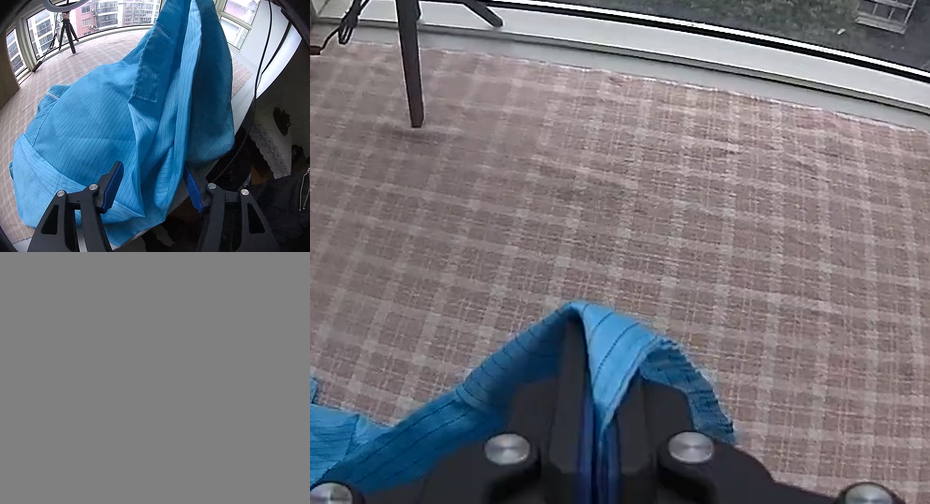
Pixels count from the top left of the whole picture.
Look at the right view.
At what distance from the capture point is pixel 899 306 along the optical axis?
49.9 centimetres

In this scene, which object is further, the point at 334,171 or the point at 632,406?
the point at 334,171

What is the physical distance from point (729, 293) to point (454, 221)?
265 mm

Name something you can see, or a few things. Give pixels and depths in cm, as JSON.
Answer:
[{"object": "checked cloth", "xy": [786, 235], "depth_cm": 53.1}]

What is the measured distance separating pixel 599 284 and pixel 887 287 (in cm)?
27.1

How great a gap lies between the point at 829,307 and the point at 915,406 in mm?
124

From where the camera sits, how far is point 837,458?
1.427 feet

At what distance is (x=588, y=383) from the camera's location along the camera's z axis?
0.104 m

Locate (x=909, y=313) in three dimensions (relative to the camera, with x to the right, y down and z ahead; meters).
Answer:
(0.273, 0.064, 0.495)

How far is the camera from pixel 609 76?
0.618 m

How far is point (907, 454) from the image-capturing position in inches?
17.11

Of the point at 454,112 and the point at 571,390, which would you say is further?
the point at 454,112

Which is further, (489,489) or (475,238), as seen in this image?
(475,238)

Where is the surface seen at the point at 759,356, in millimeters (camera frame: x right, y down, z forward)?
(119, 90, 477)

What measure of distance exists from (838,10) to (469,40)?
1.433 feet

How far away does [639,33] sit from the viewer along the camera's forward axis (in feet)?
2.083

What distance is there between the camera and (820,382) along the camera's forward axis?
467 mm

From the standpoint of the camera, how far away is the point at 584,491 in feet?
0.270
